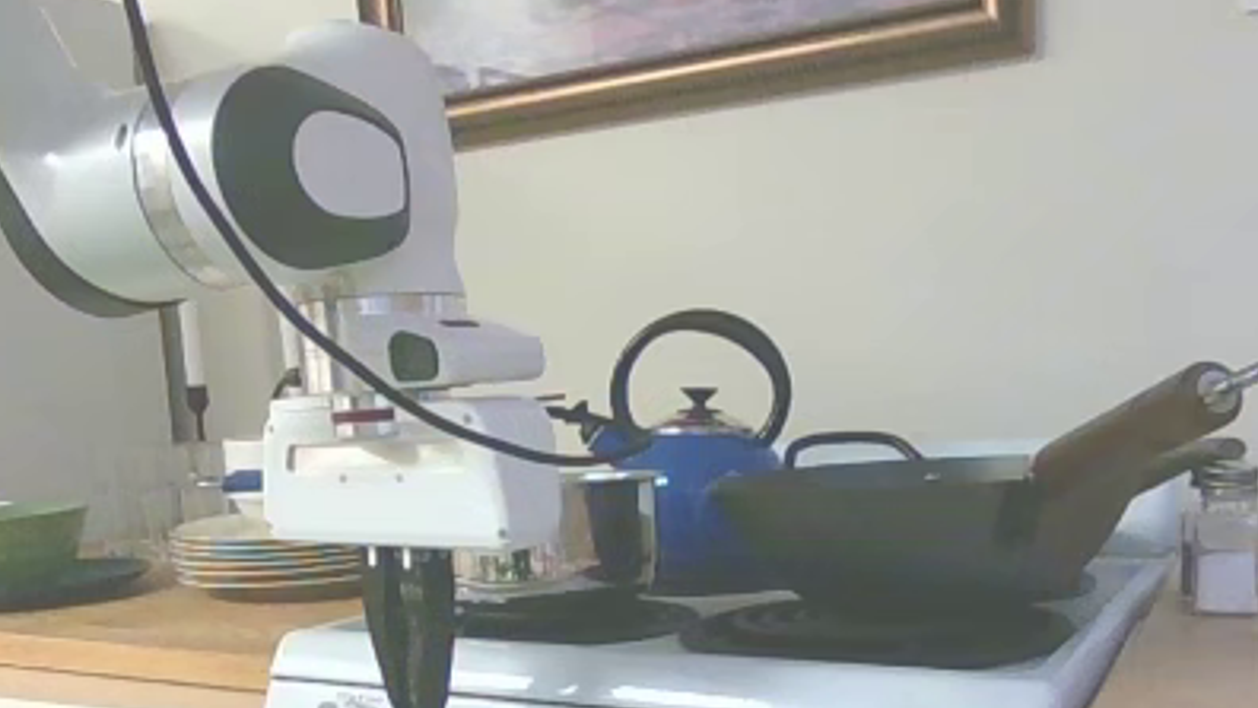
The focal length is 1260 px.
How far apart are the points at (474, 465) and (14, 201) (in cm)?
23.3
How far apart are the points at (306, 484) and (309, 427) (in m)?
0.032
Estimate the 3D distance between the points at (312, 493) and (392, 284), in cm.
13.4
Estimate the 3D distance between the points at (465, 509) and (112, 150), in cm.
21.7
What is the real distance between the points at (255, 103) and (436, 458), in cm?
18.0
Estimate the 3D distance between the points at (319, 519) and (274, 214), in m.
0.199
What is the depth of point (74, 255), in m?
0.564
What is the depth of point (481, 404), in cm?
58.5
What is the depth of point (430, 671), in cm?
66.1
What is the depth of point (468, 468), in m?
0.601
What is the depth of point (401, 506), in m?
0.634
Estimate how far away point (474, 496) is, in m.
0.600
